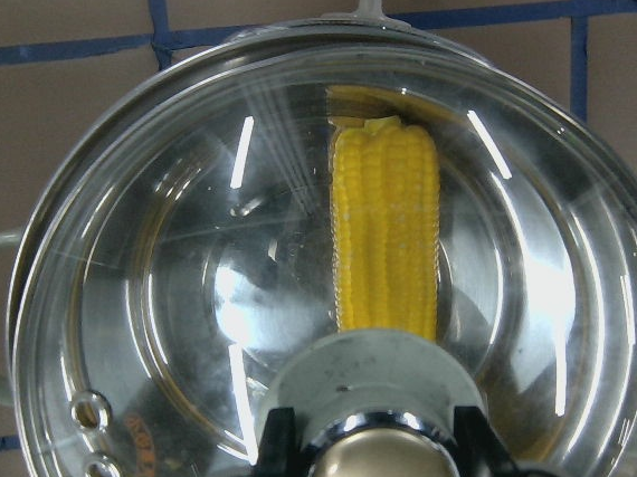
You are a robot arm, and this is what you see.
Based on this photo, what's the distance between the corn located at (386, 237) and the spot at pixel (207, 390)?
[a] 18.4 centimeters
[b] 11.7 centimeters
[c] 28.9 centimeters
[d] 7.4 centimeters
[b]
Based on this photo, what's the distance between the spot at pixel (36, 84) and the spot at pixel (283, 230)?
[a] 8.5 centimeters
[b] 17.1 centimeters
[b]
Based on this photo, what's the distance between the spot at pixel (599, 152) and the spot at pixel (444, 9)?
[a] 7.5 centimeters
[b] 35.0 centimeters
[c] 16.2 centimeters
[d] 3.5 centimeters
[c]
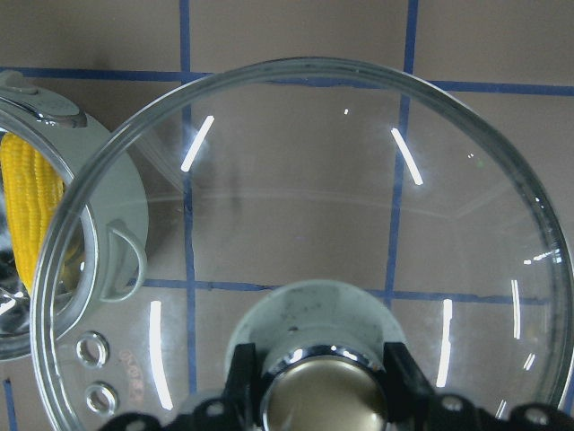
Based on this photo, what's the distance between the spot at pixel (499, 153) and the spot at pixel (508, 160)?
0.5 centimeters.
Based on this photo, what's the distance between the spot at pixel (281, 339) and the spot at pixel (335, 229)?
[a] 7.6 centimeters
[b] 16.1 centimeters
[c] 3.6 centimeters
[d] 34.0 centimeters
[d]
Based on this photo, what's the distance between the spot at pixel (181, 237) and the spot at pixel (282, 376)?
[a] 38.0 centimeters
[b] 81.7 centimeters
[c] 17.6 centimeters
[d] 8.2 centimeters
[a]
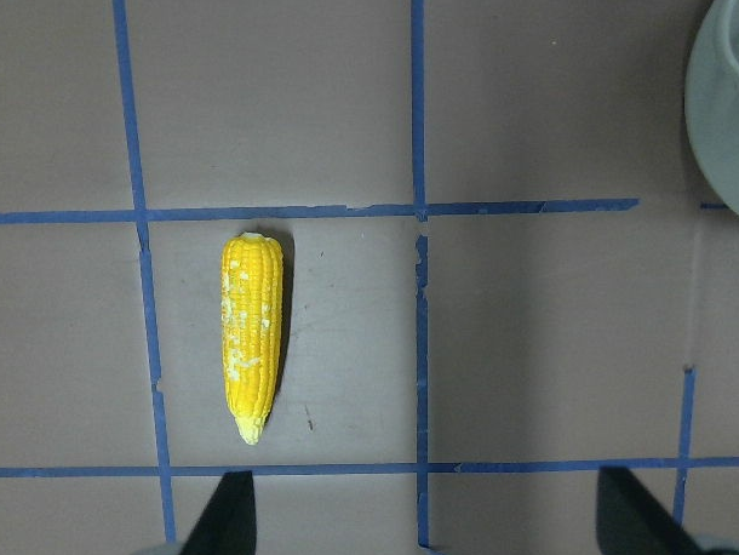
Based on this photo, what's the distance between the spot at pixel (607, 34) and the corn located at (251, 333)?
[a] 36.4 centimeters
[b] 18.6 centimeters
[a]
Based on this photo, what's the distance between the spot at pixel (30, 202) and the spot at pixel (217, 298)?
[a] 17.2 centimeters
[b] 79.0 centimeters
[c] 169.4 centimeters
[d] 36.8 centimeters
[a]
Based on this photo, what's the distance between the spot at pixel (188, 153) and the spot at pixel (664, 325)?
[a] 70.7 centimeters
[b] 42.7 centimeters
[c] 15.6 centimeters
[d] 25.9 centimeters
[b]
